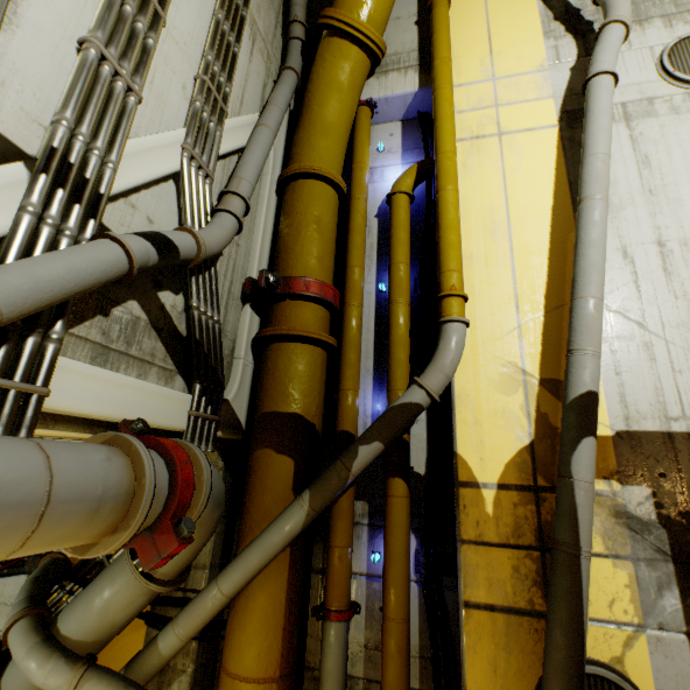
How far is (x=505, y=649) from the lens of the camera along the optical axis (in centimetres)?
300

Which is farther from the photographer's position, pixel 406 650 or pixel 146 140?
pixel 406 650

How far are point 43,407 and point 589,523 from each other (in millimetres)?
3625

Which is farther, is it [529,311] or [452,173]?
[452,173]

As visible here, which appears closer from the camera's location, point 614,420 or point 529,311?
point 614,420

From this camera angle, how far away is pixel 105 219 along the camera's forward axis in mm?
2564

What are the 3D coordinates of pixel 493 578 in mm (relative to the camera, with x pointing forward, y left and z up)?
(3164, -1250, -1958)

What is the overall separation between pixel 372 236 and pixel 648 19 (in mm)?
4281

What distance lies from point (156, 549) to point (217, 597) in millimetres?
1474

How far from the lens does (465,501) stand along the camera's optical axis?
3390 millimetres

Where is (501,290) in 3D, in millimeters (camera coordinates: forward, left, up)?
(3903, -1655, 575)

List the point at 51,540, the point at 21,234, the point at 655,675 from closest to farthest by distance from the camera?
the point at 51,540, the point at 21,234, the point at 655,675

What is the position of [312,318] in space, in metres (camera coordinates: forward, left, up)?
(4.19, 0.36, 0.30)

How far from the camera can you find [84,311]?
241 centimetres

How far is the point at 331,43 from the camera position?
4742mm

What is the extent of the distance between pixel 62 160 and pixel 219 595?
3467 mm

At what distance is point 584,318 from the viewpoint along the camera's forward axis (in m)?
3.12

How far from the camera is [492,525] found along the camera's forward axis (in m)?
3.28

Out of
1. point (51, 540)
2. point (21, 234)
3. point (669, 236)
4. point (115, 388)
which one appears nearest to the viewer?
point (51, 540)

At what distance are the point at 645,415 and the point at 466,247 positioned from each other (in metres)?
2.30

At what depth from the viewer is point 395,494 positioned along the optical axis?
3.58m

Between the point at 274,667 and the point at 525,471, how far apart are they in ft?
8.90

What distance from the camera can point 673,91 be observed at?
13.5 ft
